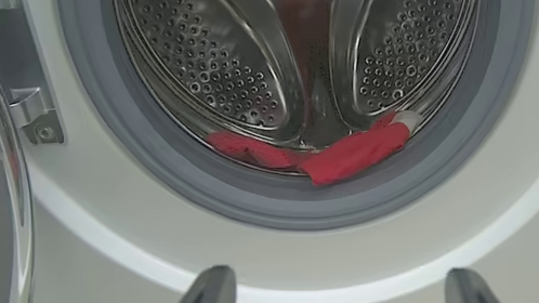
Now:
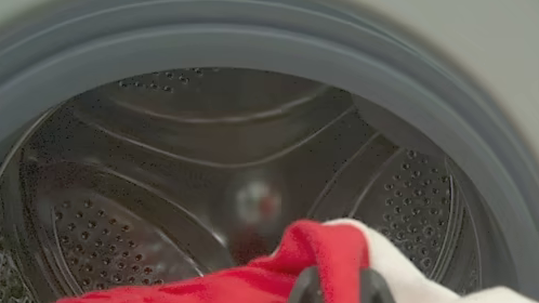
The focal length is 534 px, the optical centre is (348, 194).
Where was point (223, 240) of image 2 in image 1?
[272, 3]
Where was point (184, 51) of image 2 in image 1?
out of view
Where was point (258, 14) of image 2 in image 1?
out of view
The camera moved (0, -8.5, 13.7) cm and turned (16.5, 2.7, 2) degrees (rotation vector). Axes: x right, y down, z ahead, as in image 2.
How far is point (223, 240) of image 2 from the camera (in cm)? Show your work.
Same point in image 1: (272, 3)
Lens distortion: small
Without the rotation = (272, 3) rotated by (-16.5, -2.7, -2) degrees = (247, 167)
Disparity in y = 167 - 240 = -73 px
Pixels from centre = 167 - 194 = -27 px
Depth = (focal length × move down - pixels from centre × move ahead) / disparity = (534 × (-8.5) - (-27) × 13.7) / (-73) = (-4539 - (-369.9)) / (-73) = -4169.1 / (-73) = 57.1 cm
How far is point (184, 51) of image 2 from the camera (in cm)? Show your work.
Same point in image 1: out of view, so can't triangulate
Depth by eye ≈ 20.0 cm
